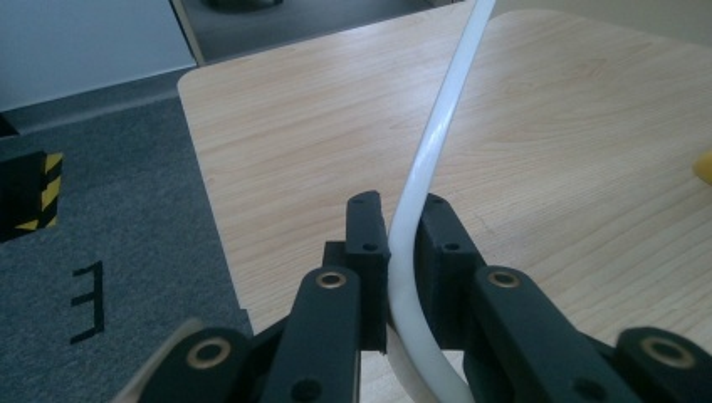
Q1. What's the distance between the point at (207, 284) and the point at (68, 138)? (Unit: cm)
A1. 80

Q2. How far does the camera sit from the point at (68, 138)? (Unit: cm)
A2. 121

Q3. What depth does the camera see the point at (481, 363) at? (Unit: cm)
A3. 7

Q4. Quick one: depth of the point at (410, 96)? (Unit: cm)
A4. 35

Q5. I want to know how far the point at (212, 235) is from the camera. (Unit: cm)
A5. 96

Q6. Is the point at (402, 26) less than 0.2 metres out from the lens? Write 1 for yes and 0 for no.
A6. 0

